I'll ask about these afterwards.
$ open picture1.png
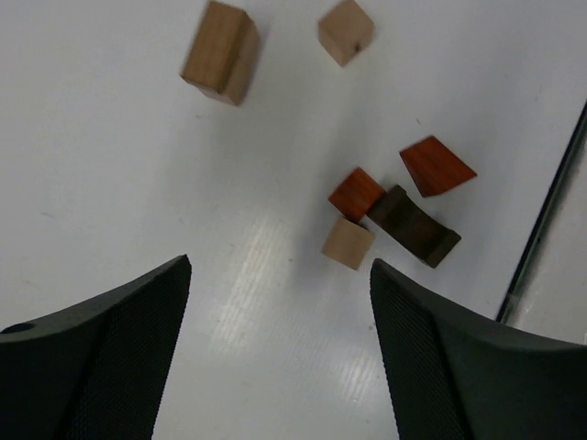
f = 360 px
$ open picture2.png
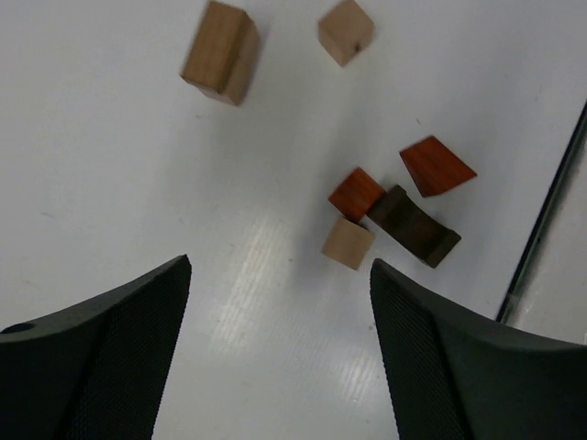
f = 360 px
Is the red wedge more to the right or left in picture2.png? right
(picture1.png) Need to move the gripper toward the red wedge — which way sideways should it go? right
